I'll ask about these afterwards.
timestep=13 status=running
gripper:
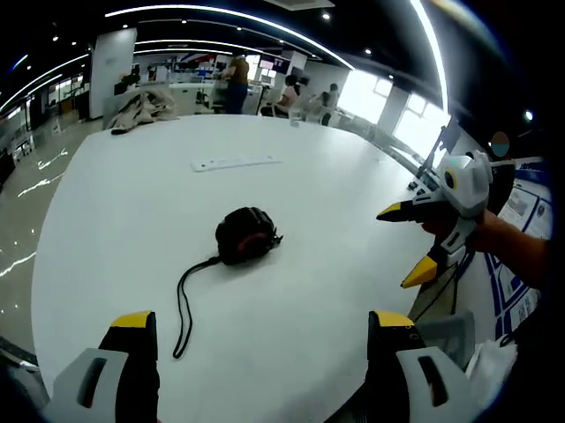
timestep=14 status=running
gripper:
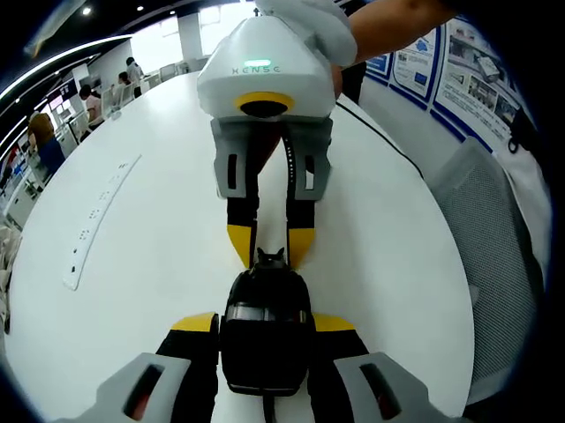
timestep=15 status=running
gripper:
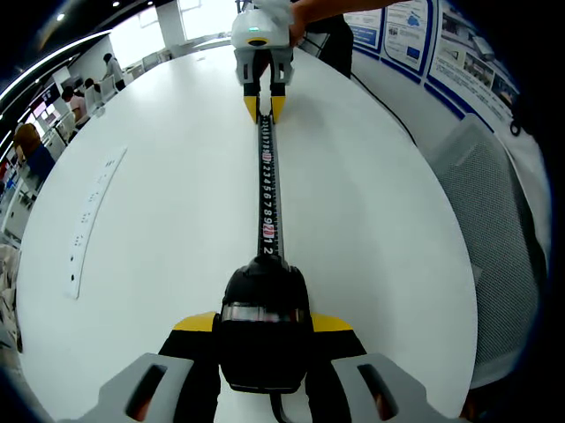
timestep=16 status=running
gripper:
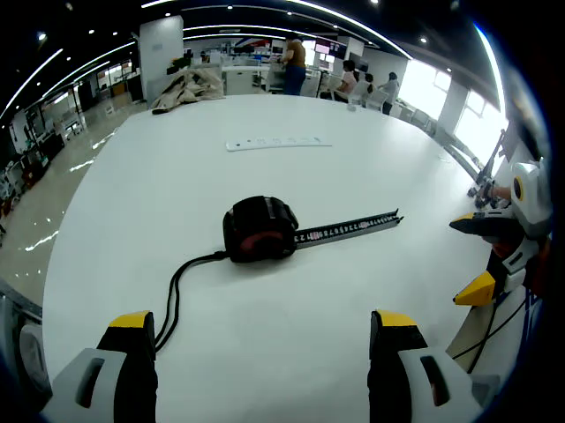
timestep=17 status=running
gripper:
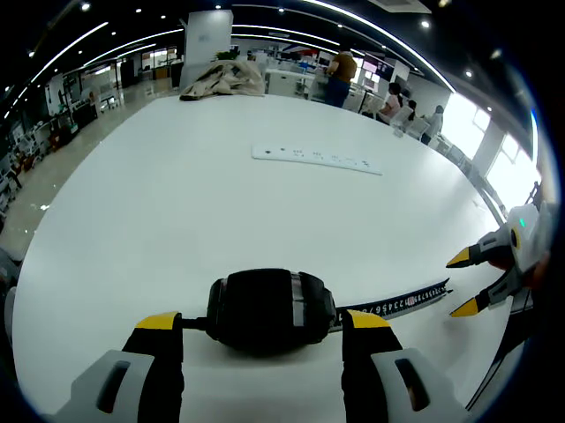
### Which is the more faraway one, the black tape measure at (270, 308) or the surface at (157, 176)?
the surface at (157, 176)

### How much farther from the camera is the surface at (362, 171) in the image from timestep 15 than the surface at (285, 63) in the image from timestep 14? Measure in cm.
16.8 centimetres

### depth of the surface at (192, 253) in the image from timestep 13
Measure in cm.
around 28.5 centimetres

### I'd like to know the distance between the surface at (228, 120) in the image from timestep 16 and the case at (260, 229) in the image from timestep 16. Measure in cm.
around 51.4 centimetres

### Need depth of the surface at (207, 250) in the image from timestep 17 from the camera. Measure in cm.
around 19.4 centimetres

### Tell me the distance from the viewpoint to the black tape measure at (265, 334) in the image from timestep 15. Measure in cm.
around 6.7 centimetres

